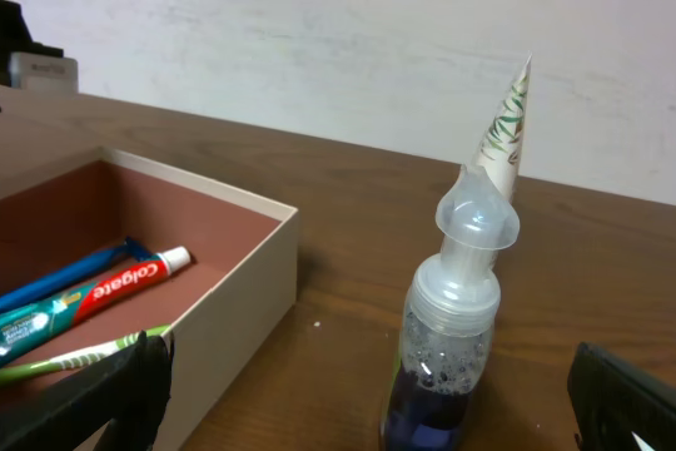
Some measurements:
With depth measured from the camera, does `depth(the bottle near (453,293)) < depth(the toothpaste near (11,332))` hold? Yes.
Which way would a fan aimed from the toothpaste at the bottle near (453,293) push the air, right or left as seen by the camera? Right.
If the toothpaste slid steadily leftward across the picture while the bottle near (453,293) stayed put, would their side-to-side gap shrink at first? No.
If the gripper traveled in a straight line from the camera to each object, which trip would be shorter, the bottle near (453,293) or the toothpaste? The bottle.
